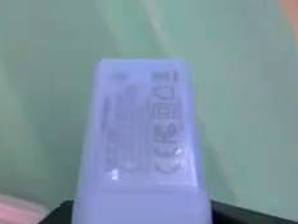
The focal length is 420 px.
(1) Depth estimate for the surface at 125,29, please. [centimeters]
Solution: It's about 18.7 centimeters away.
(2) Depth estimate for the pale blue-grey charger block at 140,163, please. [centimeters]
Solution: It's about 9.0 centimeters away.
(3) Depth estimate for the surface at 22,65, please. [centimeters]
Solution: It's about 17.3 centimeters away.
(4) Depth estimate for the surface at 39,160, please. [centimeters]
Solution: It's about 17.1 centimeters away.
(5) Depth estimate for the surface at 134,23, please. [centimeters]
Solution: It's about 18.8 centimeters away.
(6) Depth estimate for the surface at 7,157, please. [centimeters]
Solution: It's about 16.8 centimeters away.
